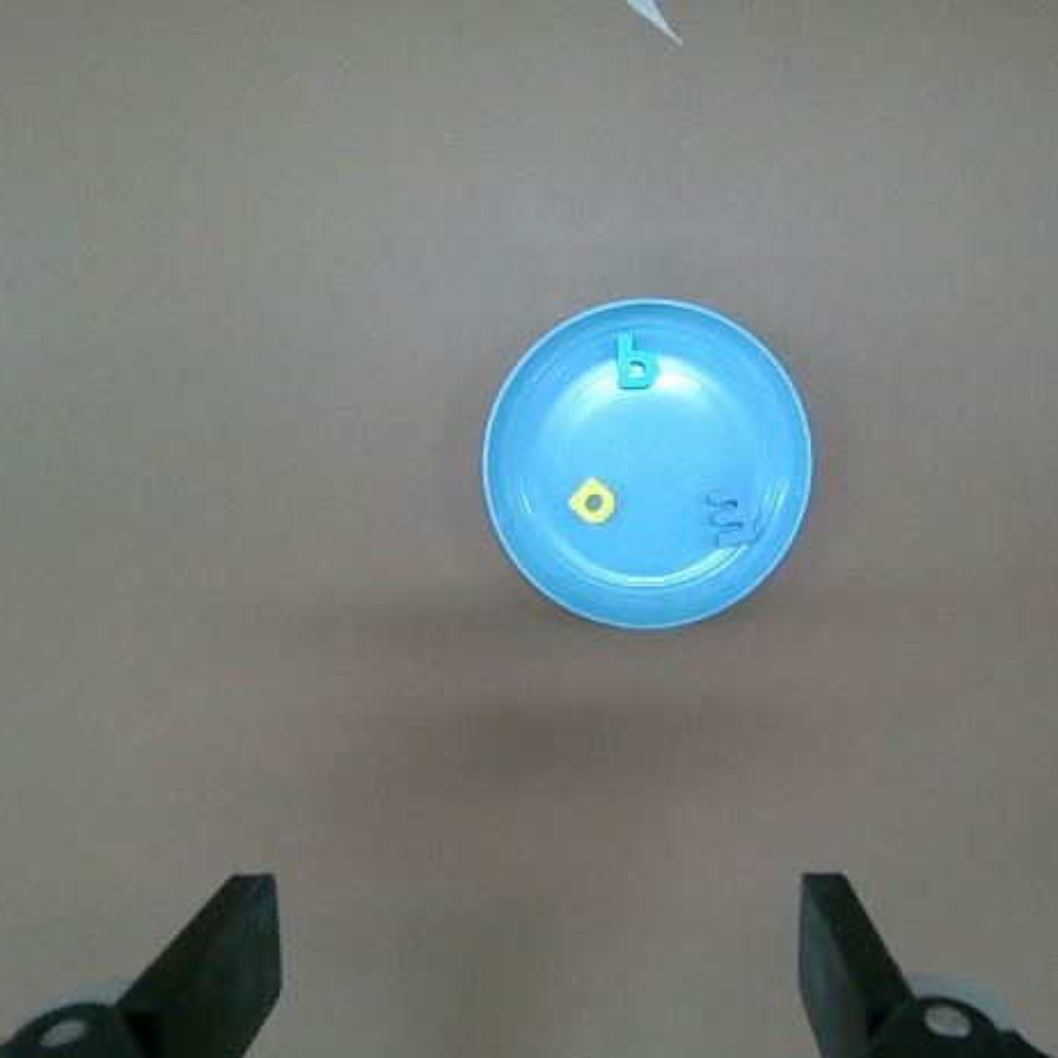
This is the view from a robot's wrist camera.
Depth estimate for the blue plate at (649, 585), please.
The depth is 21.9 inches.
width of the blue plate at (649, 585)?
roughly 7.8 inches
